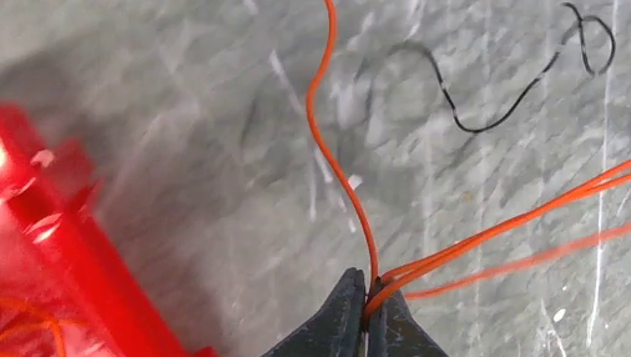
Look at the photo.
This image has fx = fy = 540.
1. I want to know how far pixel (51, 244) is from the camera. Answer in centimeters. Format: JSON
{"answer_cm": 13.0}
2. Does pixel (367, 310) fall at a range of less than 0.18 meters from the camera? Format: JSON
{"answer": true}
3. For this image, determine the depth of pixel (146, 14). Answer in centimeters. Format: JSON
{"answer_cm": 20.2}
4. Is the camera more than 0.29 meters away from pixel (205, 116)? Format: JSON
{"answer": false}
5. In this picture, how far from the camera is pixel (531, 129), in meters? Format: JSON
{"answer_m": 0.251}
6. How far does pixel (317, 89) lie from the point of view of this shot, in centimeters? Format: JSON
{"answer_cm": 22.1}
